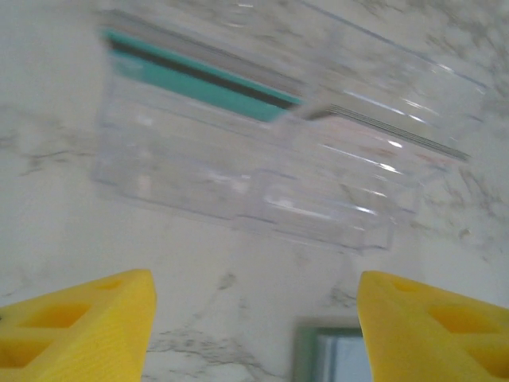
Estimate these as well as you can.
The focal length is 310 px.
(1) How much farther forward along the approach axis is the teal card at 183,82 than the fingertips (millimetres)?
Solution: about 90 mm
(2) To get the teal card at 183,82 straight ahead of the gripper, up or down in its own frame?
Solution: up
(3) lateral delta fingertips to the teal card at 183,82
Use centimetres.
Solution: 4 cm to the left
